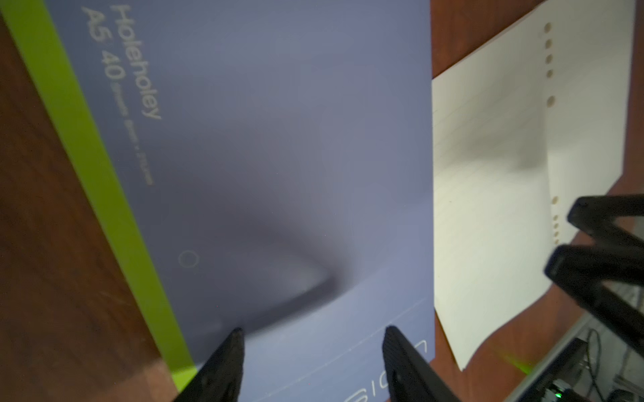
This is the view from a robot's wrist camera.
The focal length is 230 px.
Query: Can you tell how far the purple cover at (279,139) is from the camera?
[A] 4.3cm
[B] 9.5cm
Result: B
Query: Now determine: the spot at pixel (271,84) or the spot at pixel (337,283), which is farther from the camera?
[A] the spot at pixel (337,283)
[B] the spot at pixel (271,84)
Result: A
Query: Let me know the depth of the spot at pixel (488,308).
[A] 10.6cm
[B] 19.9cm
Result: B
